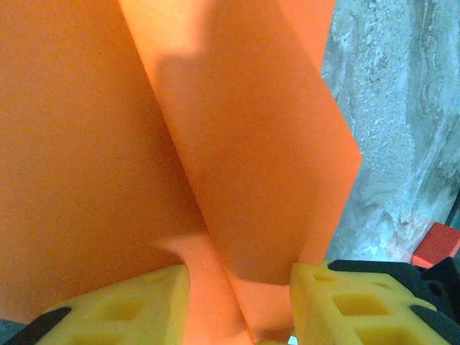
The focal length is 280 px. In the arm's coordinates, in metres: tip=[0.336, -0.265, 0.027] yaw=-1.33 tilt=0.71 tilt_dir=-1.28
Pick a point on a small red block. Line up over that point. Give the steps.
Small red block: at (440, 244)
Spot straight below the gripper: (232, 274)
Gap right in the picture ≈ 0.301 m
Gap up in the picture ≈ -0.138 m (as if seen from straight overhead; perspective puts the point's pixel above the landing spot)
Picture right, in the arm's axes = (cos(yaw), sin(yaw)) = (cos(-1.33), sin(-1.33)) = (0.238, -0.971)
Picture up, in the arm's axes = (-sin(yaw), cos(yaw)) = (0.971, 0.238)
Move = gap right * picture right + gap up * picture up = 0.301 * (0.238, -0.971) + (-0.138) * (0.971, 0.238) = (-0.062, -0.325) m
New position = tip + move = (0.336, -0.265) + (-0.062, -0.325) = (0.274, -0.590) m
Distance to move = sqrt((-0.062)^2 + (-0.325)^2) = 0.331 m
Lined up before the move (within 0.02 m)? 0.331 >= 0.02, so no
